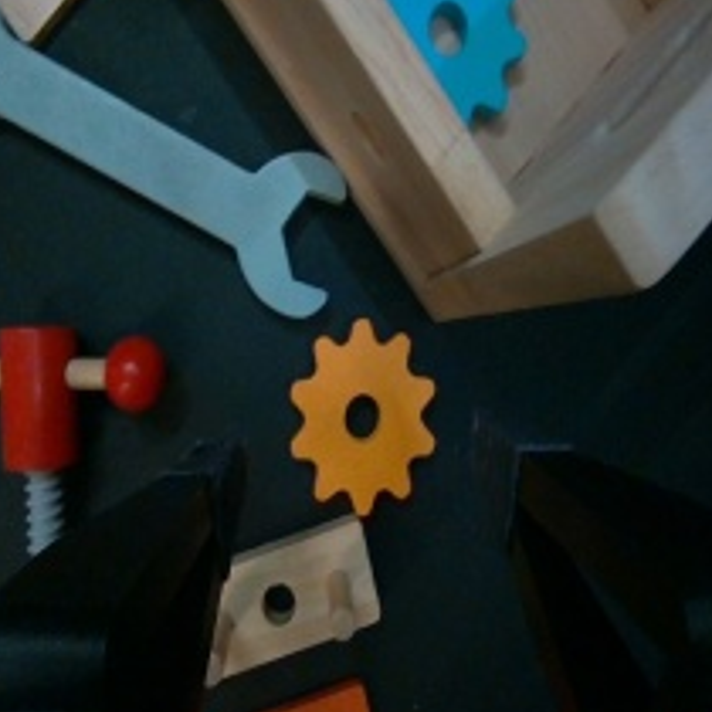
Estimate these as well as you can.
Prompt: Can you tell how far the spot at pixel <544, 408> is from the camera, in millimeters?
Response: 227 mm

Prompt: What's the depth to the spot at pixel <394, 422>, in millimeters?
Response: 217 mm

Prompt: Depth reading at the spot at pixel <252, 211>, in millimeters?
Response: 203 mm

Prompt: what is distance of the spot at pixel <228, 66> to the camera
Give it in millimeters.
Response: 209 mm

Prompt: So how far away from us is the spot at pixel <279, 127> in this picture, in millimeters?
Response: 210 mm

Prompt: For this image, determine the depth of the spot at pixel <611, 35>. Give it in millimeters.
Response: 201 mm

